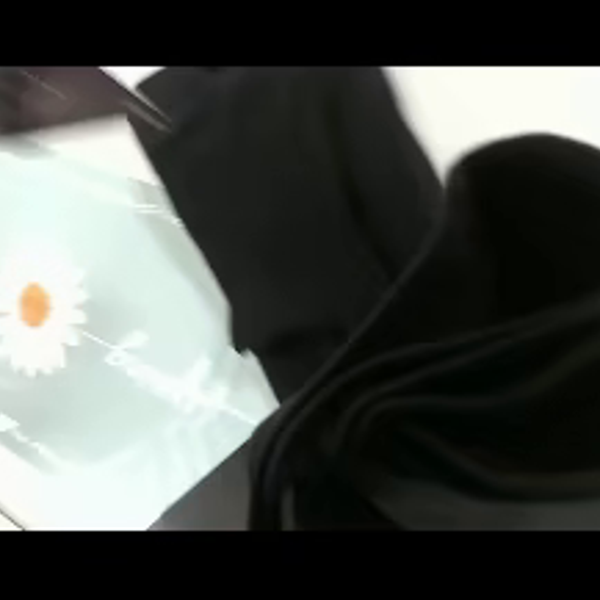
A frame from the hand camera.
1. What's the distance from my viewpoint to the surface at (394,247)? Answer in millimeters.
427 millimetres
2. Guess how far the surface at (164,145) is from the lens. Answer in millimeters.
514 millimetres
3. Quick one: depth of the surface at (228,178)? Answer in millimeters.
485 millimetres
4. How far off is the surface at (222,443) from whoever took this picture? Answer in millimeters.
470 millimetres
5. Where along the depth axis is the surface at (252,405), counting from the camera? Answer in millimeters.
462 millimetres
6. What's the range from the camera to the surface at (488,142)? Answer in millimeters.
412 millimetres
7. What is the distance between the camera and the surface at (355,283)? Answer in millimeters.
436 millimetres
